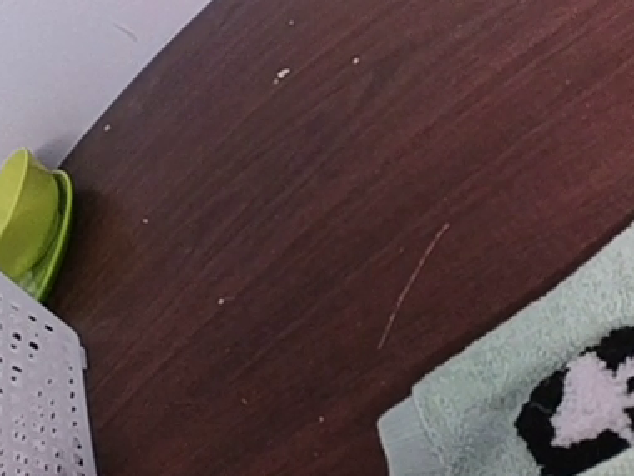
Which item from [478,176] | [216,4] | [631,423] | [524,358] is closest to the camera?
[631,423]

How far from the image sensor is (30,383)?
271 millimetres

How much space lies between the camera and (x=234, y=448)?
0.773ft

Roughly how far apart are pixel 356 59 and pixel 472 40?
0.069 m

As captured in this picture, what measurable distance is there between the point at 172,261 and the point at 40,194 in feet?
0.560

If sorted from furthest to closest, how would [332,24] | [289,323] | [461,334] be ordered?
[332,24], [289,323], [461,334]

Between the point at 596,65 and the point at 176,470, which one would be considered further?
the point at 176,470

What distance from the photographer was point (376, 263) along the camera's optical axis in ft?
0.751

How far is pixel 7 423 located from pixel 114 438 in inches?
2.80

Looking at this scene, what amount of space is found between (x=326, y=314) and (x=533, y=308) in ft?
0.296

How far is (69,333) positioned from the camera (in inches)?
13.21

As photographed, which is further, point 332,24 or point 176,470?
point 332,24

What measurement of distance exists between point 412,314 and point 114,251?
23.9cm

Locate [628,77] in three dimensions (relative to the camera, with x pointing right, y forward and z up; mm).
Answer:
(120, 193, 67)

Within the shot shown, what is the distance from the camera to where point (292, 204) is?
275mm

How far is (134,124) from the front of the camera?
0.436 metres

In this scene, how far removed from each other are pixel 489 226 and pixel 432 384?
0.064 m

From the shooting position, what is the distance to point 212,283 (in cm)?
28.8

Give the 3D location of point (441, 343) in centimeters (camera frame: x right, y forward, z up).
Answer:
(4.5, 19.6, -3.8)

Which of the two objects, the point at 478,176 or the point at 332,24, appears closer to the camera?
the point at 478,176

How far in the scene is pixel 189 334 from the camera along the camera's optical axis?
0.284 metres

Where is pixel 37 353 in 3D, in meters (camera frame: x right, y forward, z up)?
(-0.162, 0.293, -0.061)

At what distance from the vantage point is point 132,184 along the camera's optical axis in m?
0.392
